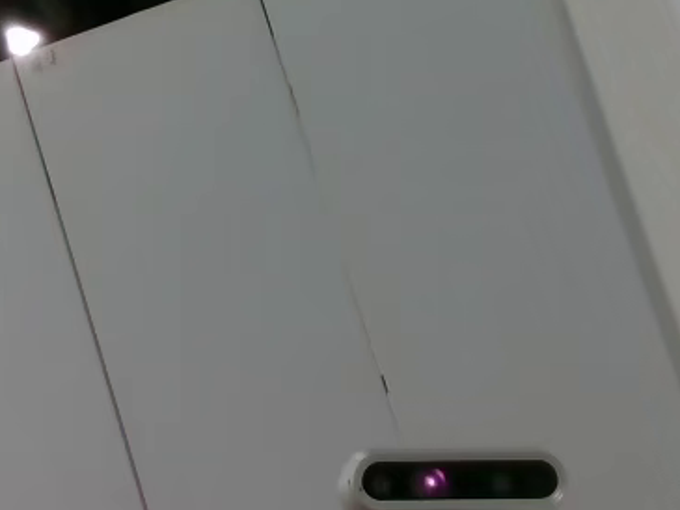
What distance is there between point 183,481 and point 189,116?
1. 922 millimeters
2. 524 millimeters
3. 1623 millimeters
2
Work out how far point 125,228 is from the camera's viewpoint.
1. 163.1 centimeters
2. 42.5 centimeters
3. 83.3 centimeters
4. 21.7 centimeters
1
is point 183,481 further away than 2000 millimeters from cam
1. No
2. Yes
1
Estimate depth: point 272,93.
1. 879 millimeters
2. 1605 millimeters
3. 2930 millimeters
2
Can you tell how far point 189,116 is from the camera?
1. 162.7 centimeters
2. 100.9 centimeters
1
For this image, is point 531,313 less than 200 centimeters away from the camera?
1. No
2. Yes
2
